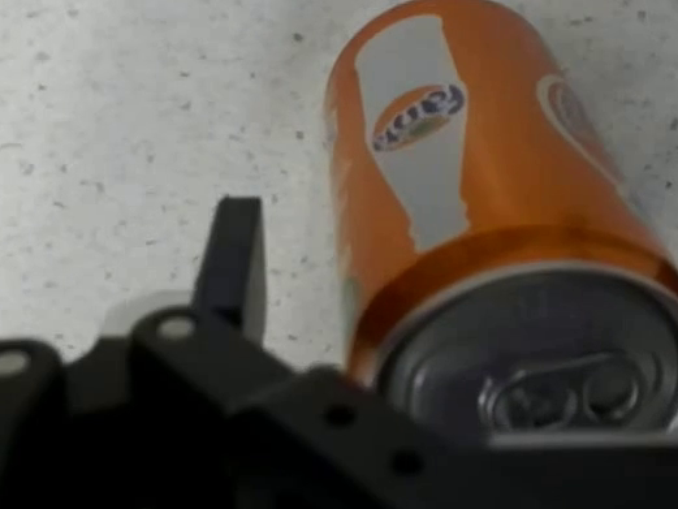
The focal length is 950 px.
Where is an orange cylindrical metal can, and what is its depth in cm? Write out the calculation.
Pixel: (480, 202)
Opposite edges: (337, 230), (628, 204)
Size in the image = sqrt((628 - 337)**2 + (230 - 204)**2) = 292 px
Actual size ~ 4.8 cm
Distance from the camera = focal length * actual size / size in the image = 950 * 4.8 / 292 = 15.6 cm
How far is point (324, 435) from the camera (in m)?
0.090
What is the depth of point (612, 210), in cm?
14.6
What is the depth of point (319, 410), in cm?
9.3
